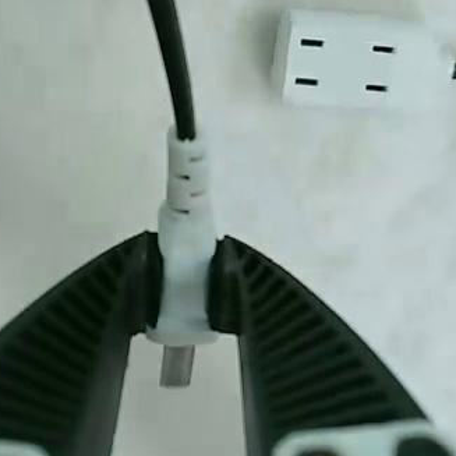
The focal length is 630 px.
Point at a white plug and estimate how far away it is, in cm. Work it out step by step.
Position in the image: (346, 59)
Edges: (275, 54), (453, 68)
Size in pixels = sqrt((453 - 275)**2 + (68 - 54)**2) = 179 px
Real size ~ 5.5 cm
Distance = focal length * real size / size in pixels = 630 * 5.5 / 179 = 19.4 cm
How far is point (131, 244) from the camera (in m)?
0.130
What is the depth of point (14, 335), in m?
0.100
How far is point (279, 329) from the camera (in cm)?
10.4
